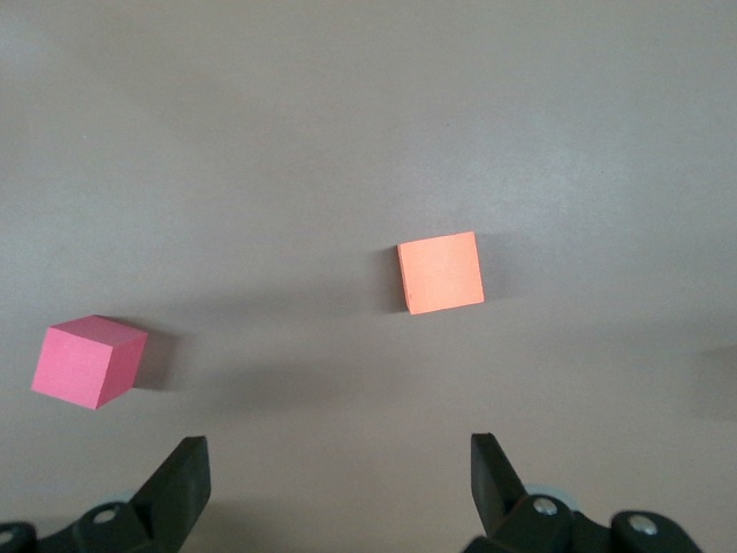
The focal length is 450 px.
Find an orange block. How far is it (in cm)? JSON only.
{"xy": [441, 273], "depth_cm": 36.5}
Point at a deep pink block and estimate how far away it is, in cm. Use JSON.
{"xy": [90, 354], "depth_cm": 37.9}
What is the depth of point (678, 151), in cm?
41.0
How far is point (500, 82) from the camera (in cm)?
41.0
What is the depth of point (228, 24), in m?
0.414
